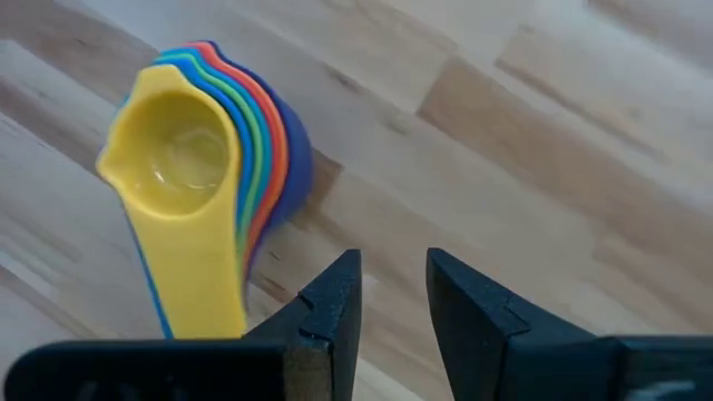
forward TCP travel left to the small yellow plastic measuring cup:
5 centimetres
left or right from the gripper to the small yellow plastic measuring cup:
Left
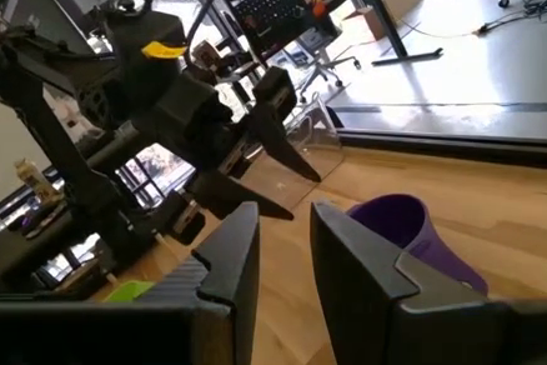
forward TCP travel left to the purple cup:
23 centimetres
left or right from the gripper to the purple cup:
Right
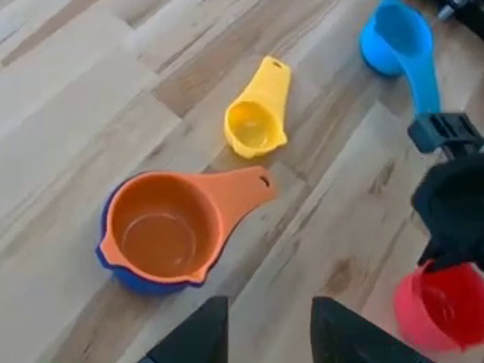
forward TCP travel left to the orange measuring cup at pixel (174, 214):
26 centimetres
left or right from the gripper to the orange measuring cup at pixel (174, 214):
Left
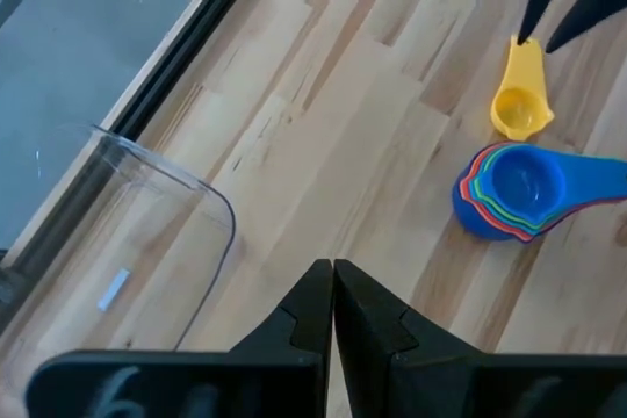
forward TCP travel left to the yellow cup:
29 centimetres
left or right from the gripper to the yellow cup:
Right
